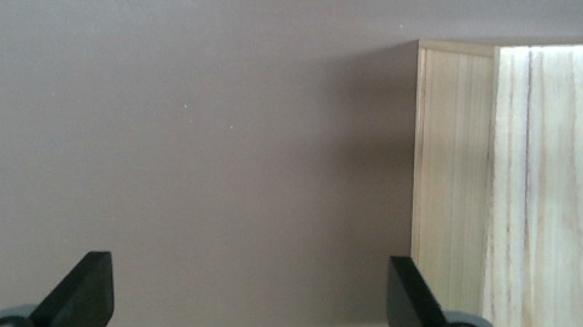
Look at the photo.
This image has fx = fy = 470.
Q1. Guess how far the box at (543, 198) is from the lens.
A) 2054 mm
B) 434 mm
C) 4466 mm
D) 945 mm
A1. B)

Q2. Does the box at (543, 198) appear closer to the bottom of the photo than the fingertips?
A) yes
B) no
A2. B)

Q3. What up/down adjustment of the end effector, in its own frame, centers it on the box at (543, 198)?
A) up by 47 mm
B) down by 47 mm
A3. B)

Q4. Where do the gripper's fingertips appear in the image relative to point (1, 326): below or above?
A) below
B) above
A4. B)

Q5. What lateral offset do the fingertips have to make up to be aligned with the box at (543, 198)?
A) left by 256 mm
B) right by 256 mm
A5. B)

